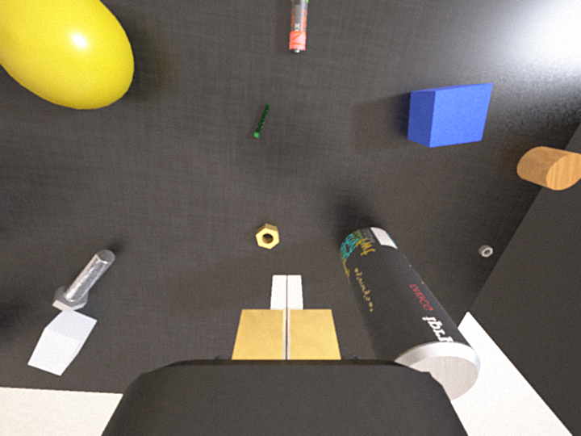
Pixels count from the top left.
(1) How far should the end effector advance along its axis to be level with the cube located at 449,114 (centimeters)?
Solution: 8.7 centimeters.
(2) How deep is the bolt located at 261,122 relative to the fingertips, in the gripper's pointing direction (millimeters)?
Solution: 117 millimeters.
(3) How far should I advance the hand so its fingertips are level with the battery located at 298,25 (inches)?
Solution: 4.4 inches.
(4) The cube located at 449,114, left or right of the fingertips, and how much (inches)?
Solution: Right by 4.3 inches.
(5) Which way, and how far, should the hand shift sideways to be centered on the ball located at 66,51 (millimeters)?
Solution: Left by 112 millimeters.
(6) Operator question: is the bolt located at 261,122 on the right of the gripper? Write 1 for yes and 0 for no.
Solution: 0
